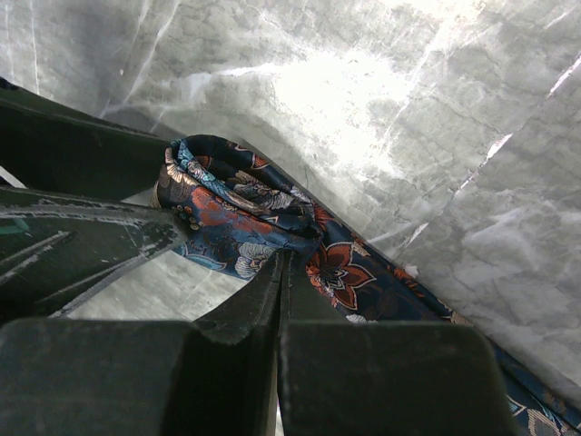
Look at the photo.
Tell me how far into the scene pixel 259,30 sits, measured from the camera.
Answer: The camera is 13 centimeters from pixel 259,30.
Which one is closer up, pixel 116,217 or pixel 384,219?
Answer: Pixel 116,217 is closer to the camera.
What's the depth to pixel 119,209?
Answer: The depth is 12 centimeters.
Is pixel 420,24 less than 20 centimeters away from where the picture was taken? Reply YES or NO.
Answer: YES
